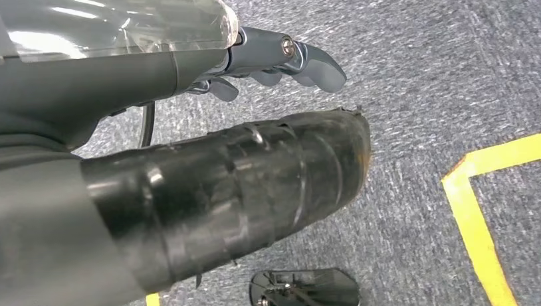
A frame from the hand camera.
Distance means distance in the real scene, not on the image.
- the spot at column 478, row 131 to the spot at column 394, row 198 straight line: 20.9 cm
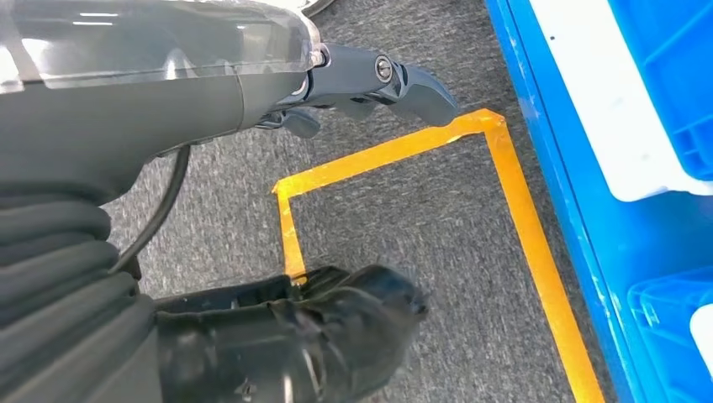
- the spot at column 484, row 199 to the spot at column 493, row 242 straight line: 8.5 cm
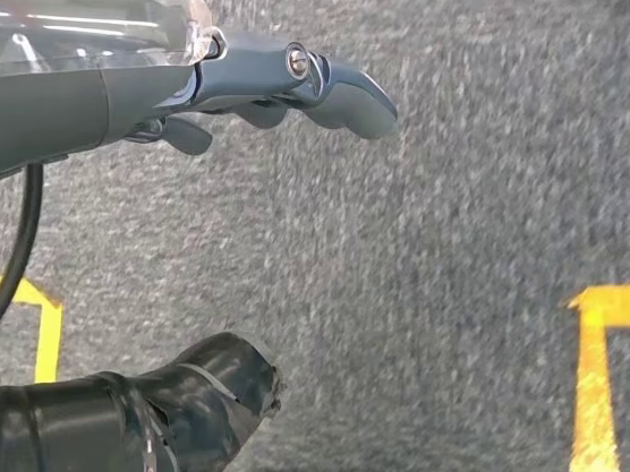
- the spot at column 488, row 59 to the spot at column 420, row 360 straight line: 41.3 cm
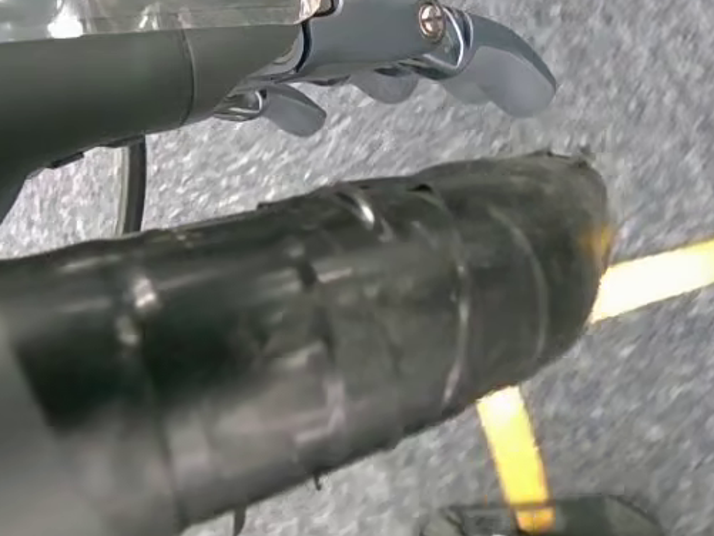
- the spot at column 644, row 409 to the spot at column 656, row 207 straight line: 20.0 cm
